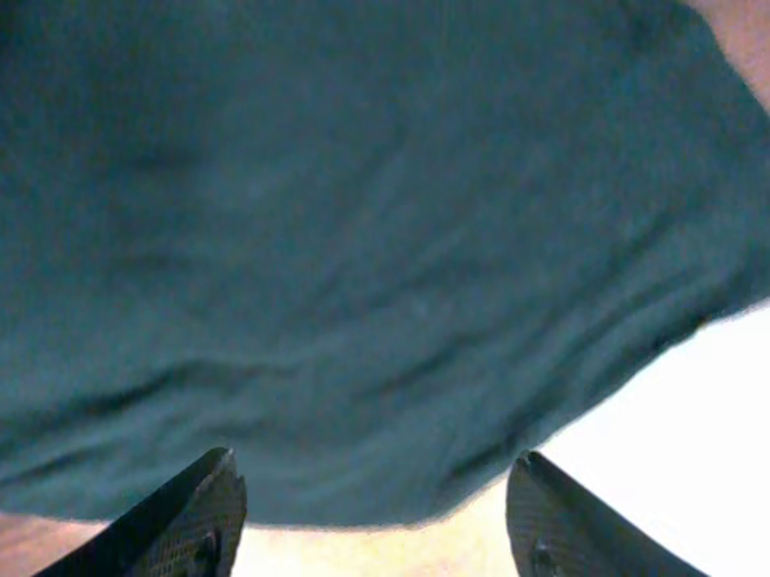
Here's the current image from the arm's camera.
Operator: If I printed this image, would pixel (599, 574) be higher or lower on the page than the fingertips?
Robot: Lower.
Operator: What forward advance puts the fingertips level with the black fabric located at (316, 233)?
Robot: Roughly 172 millimetres.
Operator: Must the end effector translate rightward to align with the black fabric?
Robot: No.
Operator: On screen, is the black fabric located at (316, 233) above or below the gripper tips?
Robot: Above.
